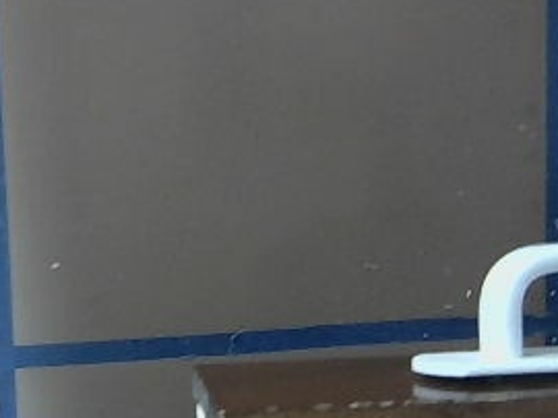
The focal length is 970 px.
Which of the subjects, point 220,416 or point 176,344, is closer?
point 220,416

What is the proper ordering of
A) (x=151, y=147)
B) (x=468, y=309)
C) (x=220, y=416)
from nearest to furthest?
1. (x=220, y=416)
2. (x=151, y=147)
3. (x=468, y=309)

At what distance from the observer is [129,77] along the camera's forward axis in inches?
15.66

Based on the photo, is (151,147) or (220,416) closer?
(220,416)

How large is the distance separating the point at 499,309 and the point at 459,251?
14.6cm

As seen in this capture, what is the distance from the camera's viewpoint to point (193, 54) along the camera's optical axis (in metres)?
0.40

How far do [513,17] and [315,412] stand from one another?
0.795ft

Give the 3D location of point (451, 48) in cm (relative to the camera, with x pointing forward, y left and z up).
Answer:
(42.0, -7.2, 6.7)

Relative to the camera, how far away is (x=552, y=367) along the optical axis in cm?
27.4

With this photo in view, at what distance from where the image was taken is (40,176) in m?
0.40

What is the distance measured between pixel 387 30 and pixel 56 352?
19.5cm

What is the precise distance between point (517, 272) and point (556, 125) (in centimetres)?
16.2

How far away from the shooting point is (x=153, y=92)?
40.0cm

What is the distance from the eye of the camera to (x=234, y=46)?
40.4cm

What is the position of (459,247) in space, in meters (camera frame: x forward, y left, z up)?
(0.429, -0.076, -0.016)

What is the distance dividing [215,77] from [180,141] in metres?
0.03

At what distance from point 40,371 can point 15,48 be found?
0.14 m

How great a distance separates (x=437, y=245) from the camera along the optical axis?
427mm

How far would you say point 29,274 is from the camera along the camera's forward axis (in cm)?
39.8

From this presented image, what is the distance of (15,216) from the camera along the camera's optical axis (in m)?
0.40

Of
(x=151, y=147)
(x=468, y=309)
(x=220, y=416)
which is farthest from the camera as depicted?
(x=468, y=309)

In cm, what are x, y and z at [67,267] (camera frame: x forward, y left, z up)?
(40.1, 8.9, -2.5)
